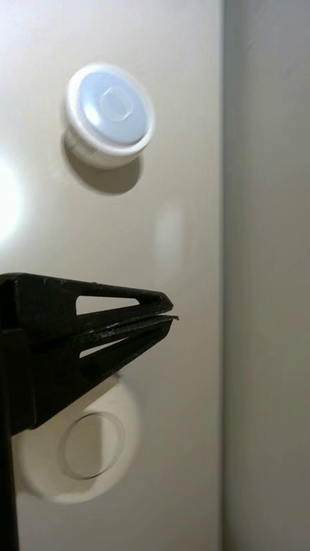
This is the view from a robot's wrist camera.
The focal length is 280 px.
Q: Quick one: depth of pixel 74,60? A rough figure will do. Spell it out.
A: eleven inches
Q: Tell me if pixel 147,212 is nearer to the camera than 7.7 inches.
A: nope
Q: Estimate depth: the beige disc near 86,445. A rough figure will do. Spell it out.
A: eight inches
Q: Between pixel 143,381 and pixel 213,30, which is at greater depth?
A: pixel 213,30
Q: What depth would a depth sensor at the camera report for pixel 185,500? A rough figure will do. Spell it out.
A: eleven inches
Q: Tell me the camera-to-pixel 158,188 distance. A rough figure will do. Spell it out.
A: twelve inches
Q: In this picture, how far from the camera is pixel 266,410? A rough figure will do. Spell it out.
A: thirteen inches
